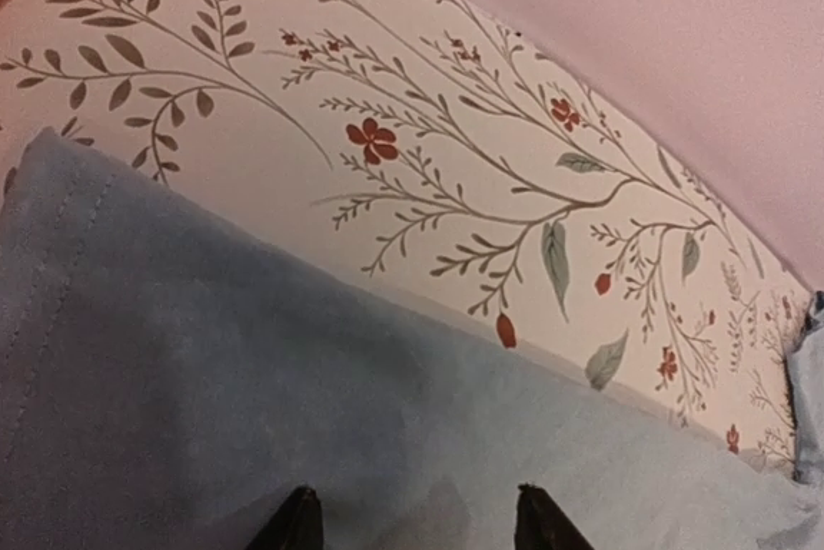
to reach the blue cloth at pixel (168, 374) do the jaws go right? No
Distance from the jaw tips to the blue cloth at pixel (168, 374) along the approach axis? Around 9 millimeters
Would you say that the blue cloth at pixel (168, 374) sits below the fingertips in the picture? No
